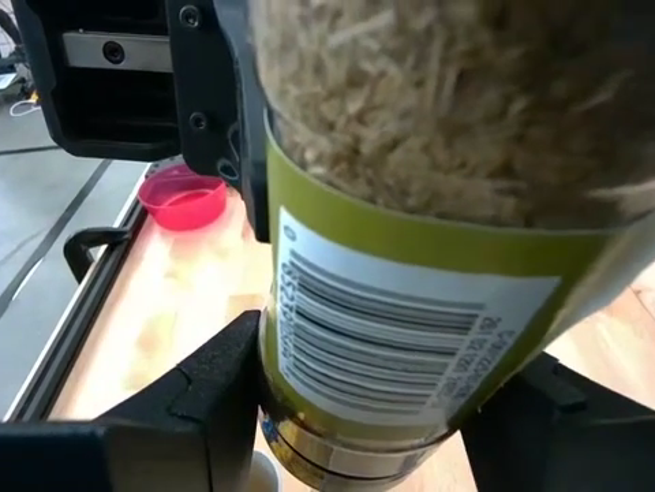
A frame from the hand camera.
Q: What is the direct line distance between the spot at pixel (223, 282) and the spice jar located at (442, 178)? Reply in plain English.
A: Between the spot at pixel (223, 282) and the spice jar located at (442, 178), the distance is 459 mm.
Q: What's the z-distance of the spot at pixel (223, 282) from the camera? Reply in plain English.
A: The camera depth at the spot at pixel (223, 282) is 483 mm.
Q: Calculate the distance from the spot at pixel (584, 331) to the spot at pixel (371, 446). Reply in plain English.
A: The distance of the spot at pixel (584, 331) from the spot at pixel (371, 446) is about 387 mm.
